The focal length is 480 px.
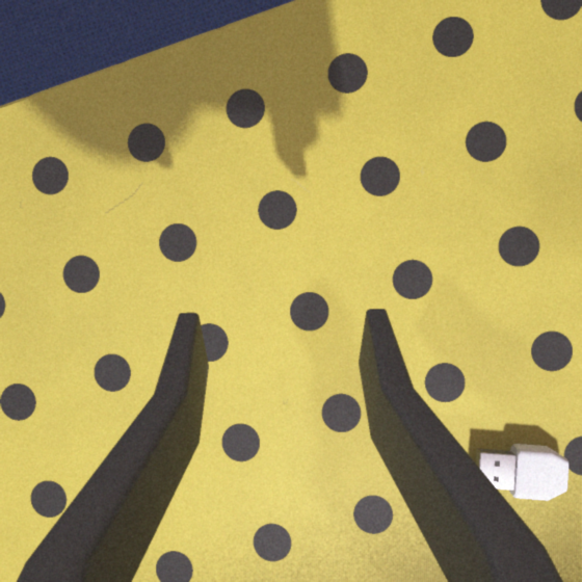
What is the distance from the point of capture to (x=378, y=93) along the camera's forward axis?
6.62 inches

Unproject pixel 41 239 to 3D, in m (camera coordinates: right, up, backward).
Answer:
(-0.093, 0.019, -0.177)

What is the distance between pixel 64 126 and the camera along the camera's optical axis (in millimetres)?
176

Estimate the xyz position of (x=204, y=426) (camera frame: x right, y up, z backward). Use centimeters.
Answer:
(-3.2, -4.9, -17.5)

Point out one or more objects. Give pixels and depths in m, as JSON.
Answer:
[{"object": "plug", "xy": [526, 471], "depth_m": 0.161}]

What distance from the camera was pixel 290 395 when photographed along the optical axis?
0.566ft

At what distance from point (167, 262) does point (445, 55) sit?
0.122 m

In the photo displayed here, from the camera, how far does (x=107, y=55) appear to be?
1.053 meters

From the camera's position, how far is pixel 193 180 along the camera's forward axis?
0.173 metres

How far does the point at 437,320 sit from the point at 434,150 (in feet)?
0.196

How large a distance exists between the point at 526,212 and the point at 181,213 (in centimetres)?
12.1

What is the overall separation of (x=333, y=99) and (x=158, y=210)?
0.243 ft

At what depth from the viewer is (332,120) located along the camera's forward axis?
17.0cm

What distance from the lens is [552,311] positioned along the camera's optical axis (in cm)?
16.6

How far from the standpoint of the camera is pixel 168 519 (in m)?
0.177
